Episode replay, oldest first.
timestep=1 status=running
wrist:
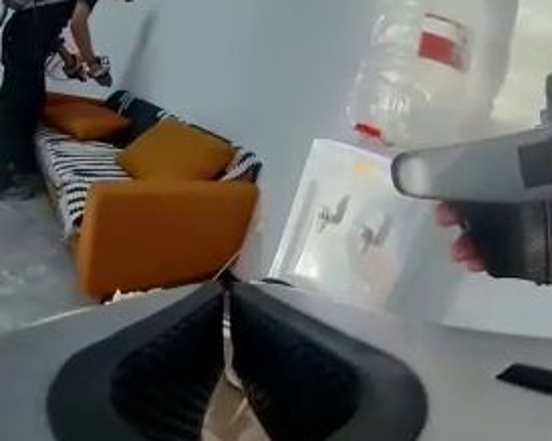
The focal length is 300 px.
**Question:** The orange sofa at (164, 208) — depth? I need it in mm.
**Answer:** 941 millimeters

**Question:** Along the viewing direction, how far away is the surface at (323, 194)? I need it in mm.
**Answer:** 737 millimeters

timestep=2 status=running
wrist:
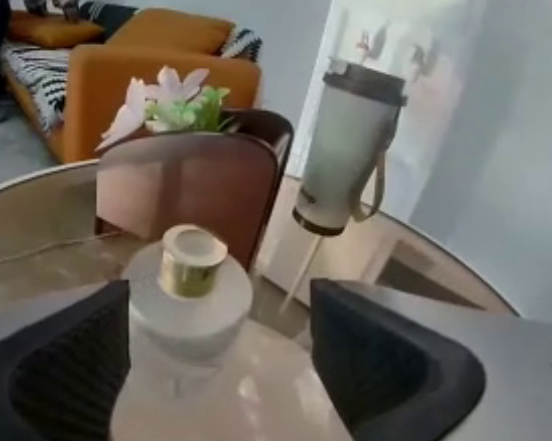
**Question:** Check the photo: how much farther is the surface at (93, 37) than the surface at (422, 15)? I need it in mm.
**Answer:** 827 millimeters

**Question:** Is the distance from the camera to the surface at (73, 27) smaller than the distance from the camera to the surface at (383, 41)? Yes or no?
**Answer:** no

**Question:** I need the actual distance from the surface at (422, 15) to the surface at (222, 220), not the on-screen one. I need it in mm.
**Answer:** 533 millimeters

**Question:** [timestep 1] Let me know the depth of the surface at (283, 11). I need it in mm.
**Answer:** 1086 millimeters

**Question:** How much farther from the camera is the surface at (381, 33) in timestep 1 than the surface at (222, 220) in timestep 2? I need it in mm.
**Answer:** 372 millimeters

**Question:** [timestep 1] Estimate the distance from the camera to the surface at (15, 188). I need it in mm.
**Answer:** 1371 millimeters

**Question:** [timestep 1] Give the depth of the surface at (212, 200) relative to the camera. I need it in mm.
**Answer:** 1082 millimeters

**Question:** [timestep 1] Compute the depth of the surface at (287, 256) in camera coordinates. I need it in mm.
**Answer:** 823 millimeters

